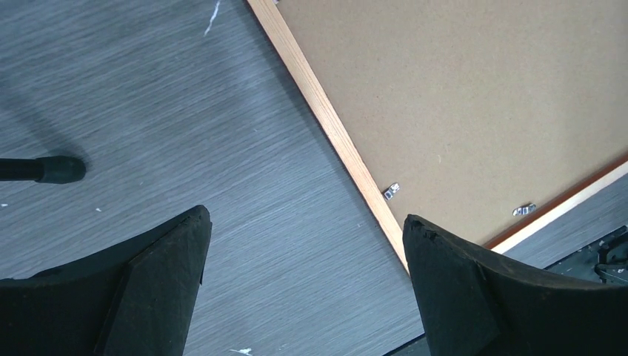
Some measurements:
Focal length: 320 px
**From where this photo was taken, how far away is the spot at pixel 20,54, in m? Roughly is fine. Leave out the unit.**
0.19

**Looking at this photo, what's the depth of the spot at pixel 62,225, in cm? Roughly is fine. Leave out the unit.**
23

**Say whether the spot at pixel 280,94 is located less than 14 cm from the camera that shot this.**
No.

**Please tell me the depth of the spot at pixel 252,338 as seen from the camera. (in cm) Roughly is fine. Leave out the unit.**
31

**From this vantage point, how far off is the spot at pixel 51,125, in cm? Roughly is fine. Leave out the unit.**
21

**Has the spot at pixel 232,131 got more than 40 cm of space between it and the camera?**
No.

